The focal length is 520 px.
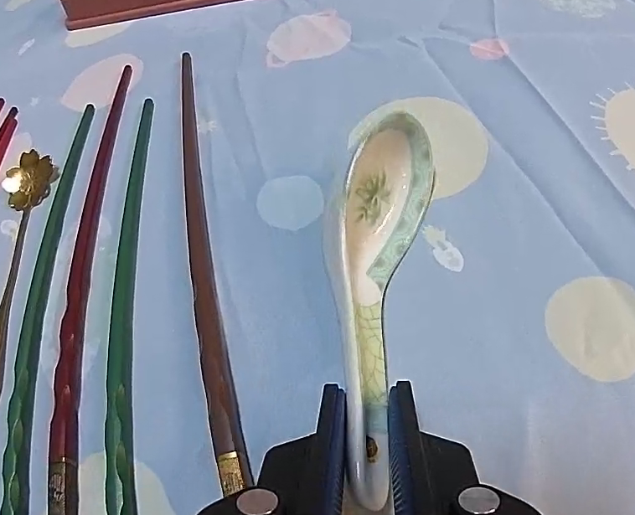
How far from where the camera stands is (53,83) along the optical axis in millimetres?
263

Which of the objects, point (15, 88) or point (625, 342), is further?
point (15, 88)

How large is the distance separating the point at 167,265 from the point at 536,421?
12.5cm

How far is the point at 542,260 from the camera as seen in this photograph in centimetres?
15.0

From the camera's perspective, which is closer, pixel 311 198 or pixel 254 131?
pixel 311 198

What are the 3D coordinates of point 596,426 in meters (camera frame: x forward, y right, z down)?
(0.118, 0.073, 0.045)

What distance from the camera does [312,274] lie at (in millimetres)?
160

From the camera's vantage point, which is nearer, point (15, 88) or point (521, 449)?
point (521, 449)

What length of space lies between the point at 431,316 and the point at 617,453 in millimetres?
66

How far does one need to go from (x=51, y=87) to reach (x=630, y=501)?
0.324 metres

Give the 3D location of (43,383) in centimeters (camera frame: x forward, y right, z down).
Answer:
(15.2, -9.2, 4.1)

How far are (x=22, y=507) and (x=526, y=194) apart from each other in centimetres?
19.3

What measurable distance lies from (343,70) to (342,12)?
56 mm

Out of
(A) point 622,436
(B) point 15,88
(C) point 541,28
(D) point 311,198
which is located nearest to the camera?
(A) point 622,436

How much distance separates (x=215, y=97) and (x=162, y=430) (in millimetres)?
146

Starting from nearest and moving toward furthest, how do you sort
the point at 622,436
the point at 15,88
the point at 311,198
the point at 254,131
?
1. the point at 622,436
2. the point at 311,198
3. the point at 254,131
4. the point at 15,88

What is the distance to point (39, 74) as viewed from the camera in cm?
27.4

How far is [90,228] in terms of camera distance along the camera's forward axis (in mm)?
185

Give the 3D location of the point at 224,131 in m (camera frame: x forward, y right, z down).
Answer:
(0.207, -0.039, -0.052)

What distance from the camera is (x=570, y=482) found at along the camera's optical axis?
0.364ft

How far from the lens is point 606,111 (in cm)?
18.5

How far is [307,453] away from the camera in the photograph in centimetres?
9.0

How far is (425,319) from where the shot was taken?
0.145 m
